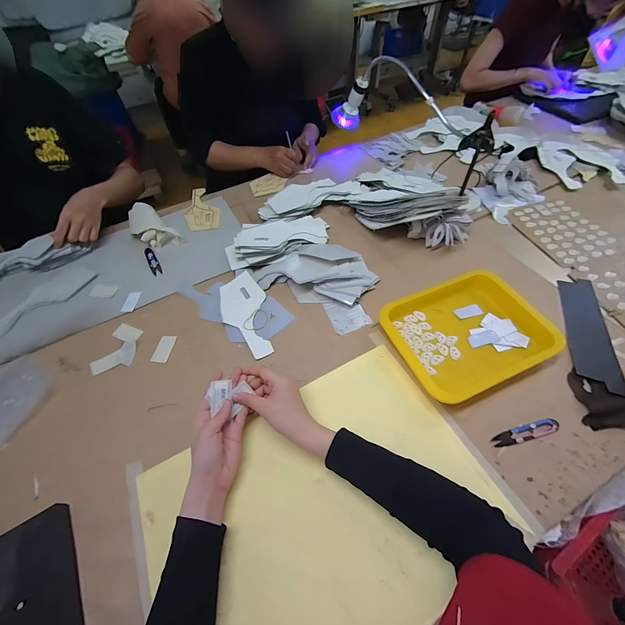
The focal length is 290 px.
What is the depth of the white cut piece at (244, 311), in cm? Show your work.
Endpoints: (244, 270), (257, 360)
Real size ≈ 18.2 cm
Size in pixels = √((257 − 244)² + (360 − 270)²) = 91 px
Distance = focal length × real size / size in pixels = 290 × 18.2 / 91 = 58.0 cm
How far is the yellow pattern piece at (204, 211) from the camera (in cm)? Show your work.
Endpoints: (202, 188), (202, 230)
Real size ≈ 11.9 cm
Size in pixels = 230 − 188 = 42 px
Distance = focal length × real size / size in pixels = 290 × 11.9 / 42 = 82.2 cm
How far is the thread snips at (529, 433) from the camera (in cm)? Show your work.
Endpoints: (491, 442), (558, 423)
Real size ≈ 10.4 cm
Size in pixels = √((558 − 491)² + (442 − 423)²) = 70 px
Distance = focal length × real size / size in pixels = 290 × 10.4 / 70 = 43.1 cm
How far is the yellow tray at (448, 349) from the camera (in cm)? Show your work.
Endpoints: (405, 363), (527, 301)
Real size ≈ 24.3 cm
Size in pixels = √((527 − 405)² + (363 − 301)²) = 137 px
Distance = focal length × real size / size in pixels = 290 × 24.3 / 137 = 51.4 cm
